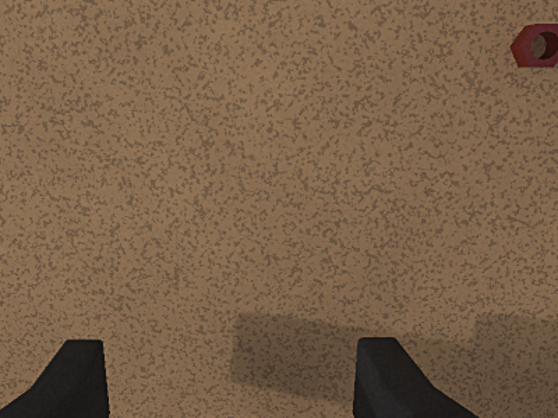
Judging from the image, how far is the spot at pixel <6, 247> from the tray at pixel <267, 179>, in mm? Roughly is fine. 77 millimetres.
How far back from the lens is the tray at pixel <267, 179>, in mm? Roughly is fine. 128 millimetres.
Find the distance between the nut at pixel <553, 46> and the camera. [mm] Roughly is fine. 121 millimetres.
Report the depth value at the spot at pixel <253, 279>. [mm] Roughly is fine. 135 millimetres.
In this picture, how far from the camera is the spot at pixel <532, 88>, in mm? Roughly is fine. 126 millimetres.
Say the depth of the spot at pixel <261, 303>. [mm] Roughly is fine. 137 millimetres.
